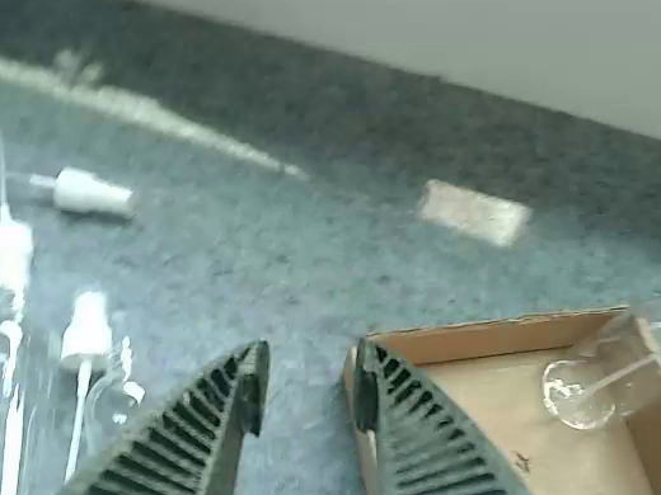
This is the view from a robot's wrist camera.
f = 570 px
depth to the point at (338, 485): 27.2 centimeters
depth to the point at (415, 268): 33.8 centimeters
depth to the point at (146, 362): 28.9 centimeters
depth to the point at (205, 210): 34.1 centimeters
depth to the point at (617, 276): 35.3 centimeters
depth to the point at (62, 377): 28.0 centimeters
